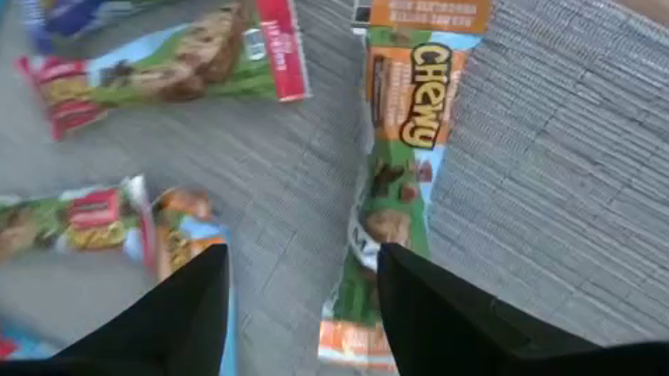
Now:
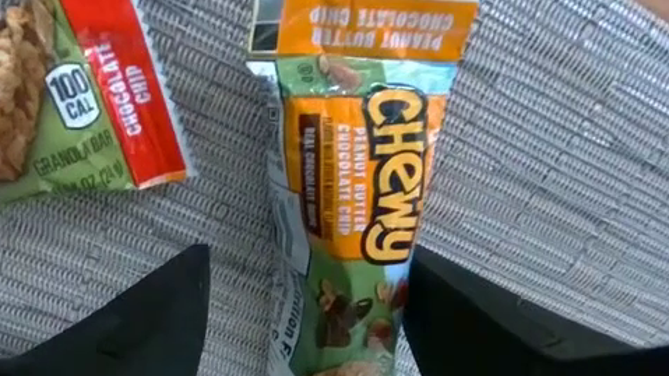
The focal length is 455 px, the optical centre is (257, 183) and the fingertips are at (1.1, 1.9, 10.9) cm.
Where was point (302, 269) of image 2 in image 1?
[369, 151]
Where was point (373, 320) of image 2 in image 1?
[404, 183]
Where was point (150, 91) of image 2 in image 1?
[292, 47]
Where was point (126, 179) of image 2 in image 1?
[274, 93]
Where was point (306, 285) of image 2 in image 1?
[369, 161]
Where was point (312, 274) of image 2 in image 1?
[373, 154]
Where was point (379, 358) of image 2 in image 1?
[408, 211]
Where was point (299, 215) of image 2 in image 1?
[370, 116]
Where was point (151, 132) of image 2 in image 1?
[290, 69]
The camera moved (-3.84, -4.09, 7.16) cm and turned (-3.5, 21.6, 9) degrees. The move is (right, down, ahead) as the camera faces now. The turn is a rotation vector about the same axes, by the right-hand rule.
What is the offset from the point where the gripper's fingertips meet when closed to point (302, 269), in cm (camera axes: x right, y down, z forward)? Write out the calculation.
Same point in image 1: (369, 151)
Lens distortion: small
Without the rotation = (369, 151) rotated by (3.5, -21.6, -9) degrees = (187, 120)
Parallax in y = 120 - 269 = -149 px
Pixels from centre = 120 - 183 = -63 px
Depth = (focal length · move down - pixels from centre · move ahead) / parallax = (455 · (-4.09) - (-63) · 7.16) / (-149) = (-1860.95 - (-451.08)) / (-149) = -1409.87 / (-149) = 9.5 cm
Right of the camera = (x - centre x) · depth / focal length = (302 - 257) · 9.5 / 455 = 0.9 cm
Down from the camera = (y - centre y) · depth / focal length = (269 - 183) · 9.5 / 455 = 1.8 cm
From the fingertips = (right, down, depth) - fingertips = (0.9, 1.8, 9.5) - (1.1, 1.9, 10.9) = (-0.2, -0.1, -1.4) cm
Would the fingertips close on that exact spot? yes
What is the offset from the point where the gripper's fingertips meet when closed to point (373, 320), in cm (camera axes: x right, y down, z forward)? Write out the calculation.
Same point in image 1: (404, 183)
Lens distortion: small
Without the rotation = (404, 183) rotated by (3.5, -21.6, -9) degrees = (225, 147)
Parallax in y = 147 - 320 = -173 px
Pixels from centre = 147 - 183 = -36 px
Depth = (focal length · move down - pixels from centre · move ahead) / parallax = (455 · (-4.09) - (-36) · 7.16) / (-173) = (-1860.95 - (-257.76)) / (-173) = -1603.19 / (-173) = 9.3 cm
Right of the camera = (x - centre x) · depth / focal length = (373 - 257) · 9.3 / 455 = 2.4 cm
Down from the camera = (y - centre y) · depth / focal length = (320 - 183) · 9.3 / 455 = 2.8 cm
From the fingertips = (right, down, depth) - fingertips = (2.4, 2.8, 9.3) - (1.1, 1.9, 10.9) = (1.3, 0.9, -1.6) cm
Would the fingertips close on that exact spot? yes
